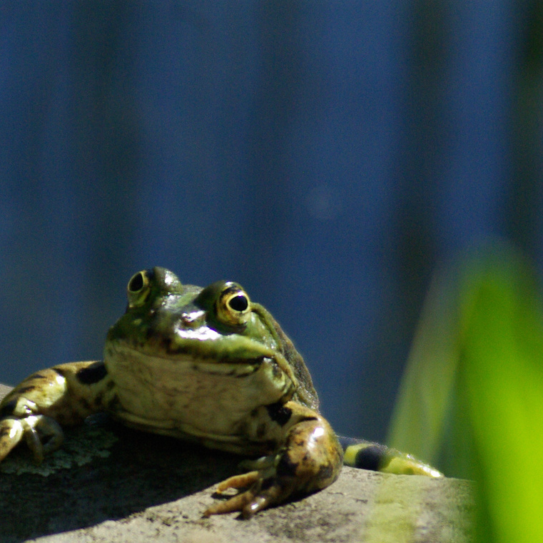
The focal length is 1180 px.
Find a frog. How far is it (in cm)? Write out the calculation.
Location: (195, 394)
Endpoints: (22, 381), (440, 474)
Apparent size = √((440 - 22)² + (474 - 381)²) = 428 px
True size ≈ 8.0 cm
Distance = focal length · true size / apparent size = 1180 · 8.0 / 428 = 22.1 cm
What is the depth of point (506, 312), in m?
0.08
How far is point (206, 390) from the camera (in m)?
0.22
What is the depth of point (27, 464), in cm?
21.7
